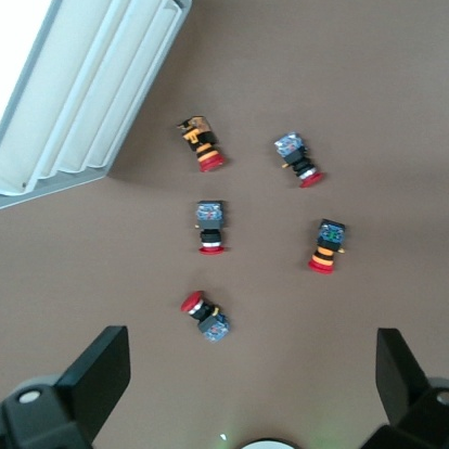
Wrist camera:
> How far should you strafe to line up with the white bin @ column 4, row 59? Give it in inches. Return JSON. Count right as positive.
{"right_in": -8.2}
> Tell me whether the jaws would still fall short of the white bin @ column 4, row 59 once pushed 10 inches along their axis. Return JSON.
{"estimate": false}
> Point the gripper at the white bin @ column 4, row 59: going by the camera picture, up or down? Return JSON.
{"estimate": "up"}
